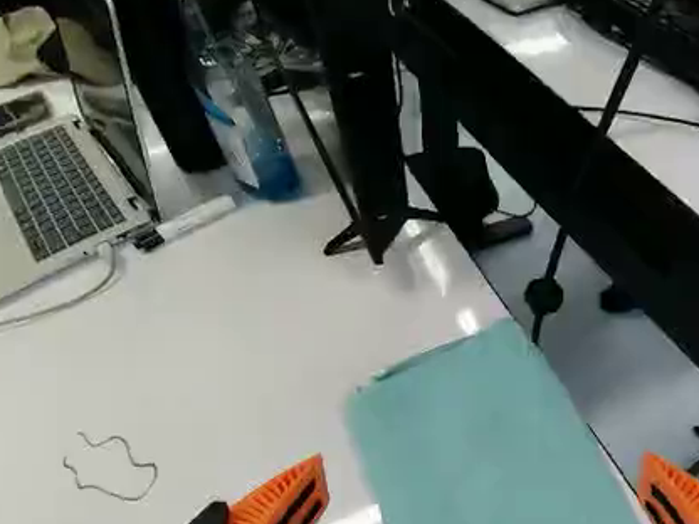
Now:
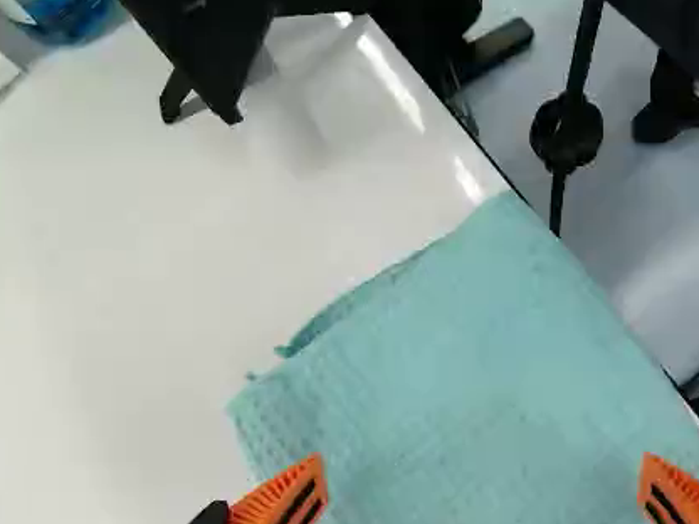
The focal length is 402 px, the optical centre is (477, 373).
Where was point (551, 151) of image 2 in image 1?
[535, 303]
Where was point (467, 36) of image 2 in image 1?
[485, 220]
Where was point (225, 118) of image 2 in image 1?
[375, 262]
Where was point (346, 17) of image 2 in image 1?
[435, 222]
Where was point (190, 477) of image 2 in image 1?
[307, 441]
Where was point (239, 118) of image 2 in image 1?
[381, 262]
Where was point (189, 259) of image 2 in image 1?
[327, 325]
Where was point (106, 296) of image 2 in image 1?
[272, 336]
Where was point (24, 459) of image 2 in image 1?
[198, 418]
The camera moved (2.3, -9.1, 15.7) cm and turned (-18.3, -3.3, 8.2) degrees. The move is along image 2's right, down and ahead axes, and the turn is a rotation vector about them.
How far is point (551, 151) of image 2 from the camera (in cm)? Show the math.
Same point in image 1: (535, 303)
Lens distortion: small
Without the rotation = (535, 303) rotated by (18.3, 3.3, -8.2) degrees = (545, 146)
Disparity in x = 545 − 551 = -6 px, too small to triangulate
Depth ≈ 25.1 cm
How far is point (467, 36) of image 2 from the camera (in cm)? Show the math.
Same point in image 1: (485, 220)
Lens distortion: small
Without the rotation = (485, 220) rotated by (18.3, 3.3, -8.2) degrees = (475, 45)
Disparity in y = 45 − 36 = 9 px, too small to triangulate
Depth ≈ 120.1 cm
